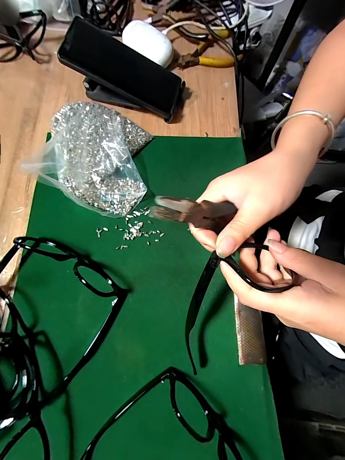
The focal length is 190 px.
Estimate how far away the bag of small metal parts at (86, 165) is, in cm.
28.0
